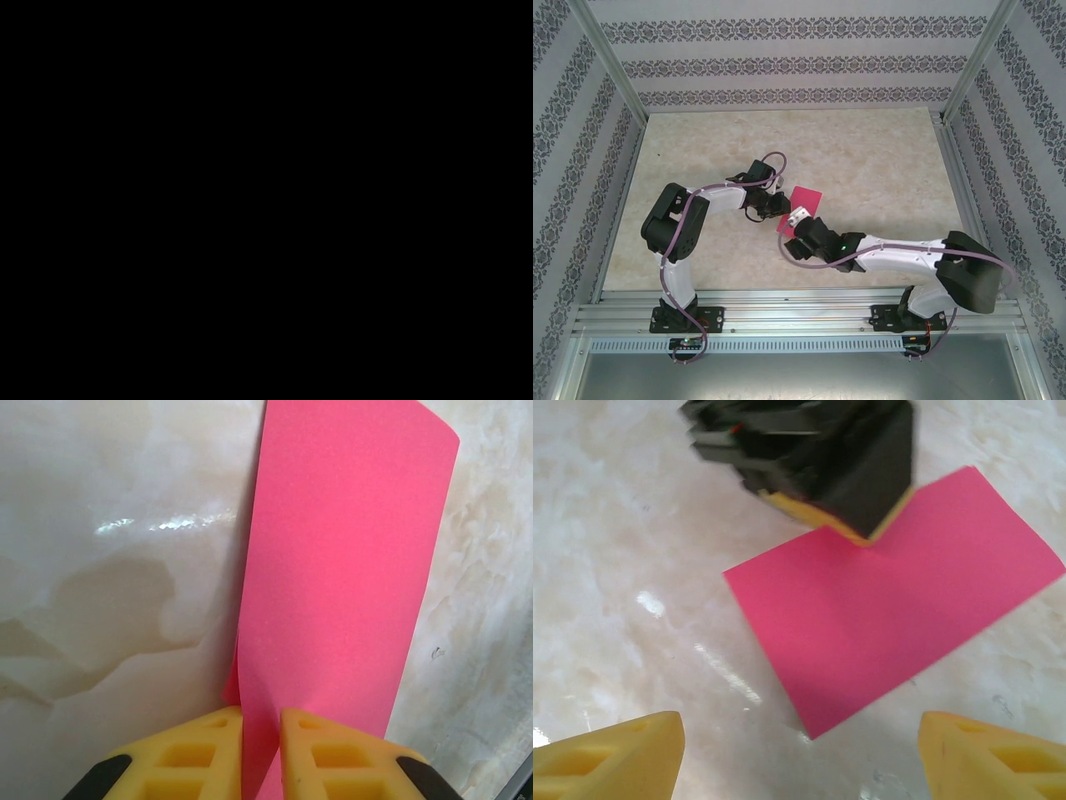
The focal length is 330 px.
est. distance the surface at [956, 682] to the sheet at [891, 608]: 53 millimetres
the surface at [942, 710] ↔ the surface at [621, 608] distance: 180 millimetres
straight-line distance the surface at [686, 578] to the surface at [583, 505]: 78 millimetres
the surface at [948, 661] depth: 183 millimetres
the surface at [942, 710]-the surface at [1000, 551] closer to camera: the surface at [942, 710]
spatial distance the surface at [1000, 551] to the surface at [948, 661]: 85 millimetres
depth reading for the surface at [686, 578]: 183 millimetres
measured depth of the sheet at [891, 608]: 189 millimetres
